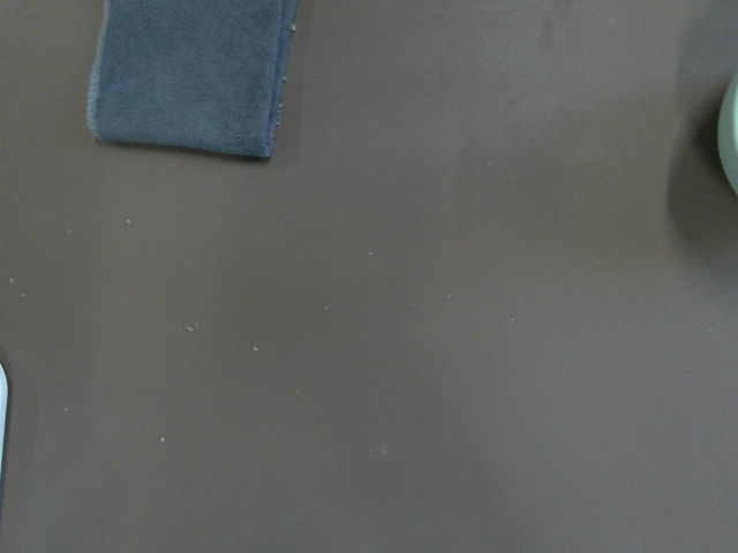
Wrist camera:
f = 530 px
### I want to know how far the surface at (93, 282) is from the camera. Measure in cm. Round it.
36 cm from the camera.

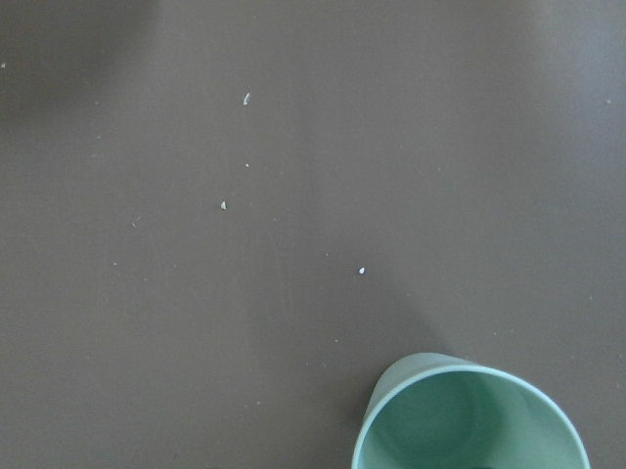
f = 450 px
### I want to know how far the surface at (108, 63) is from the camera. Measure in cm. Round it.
26 cm from the camera.

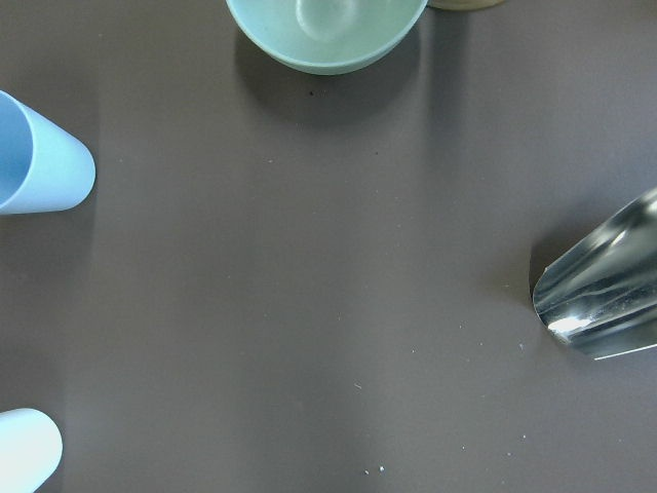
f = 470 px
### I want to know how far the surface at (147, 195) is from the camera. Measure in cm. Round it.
36 cm from the camera.

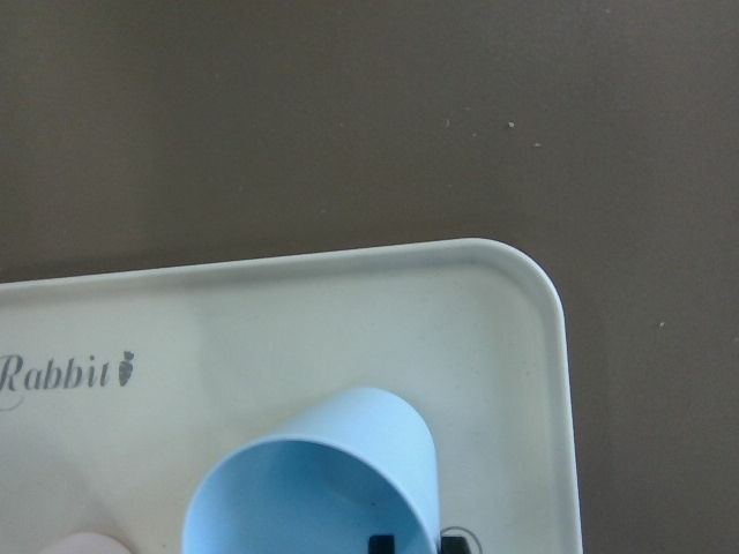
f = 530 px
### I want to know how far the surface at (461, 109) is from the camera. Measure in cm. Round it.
22 cm from the camera.

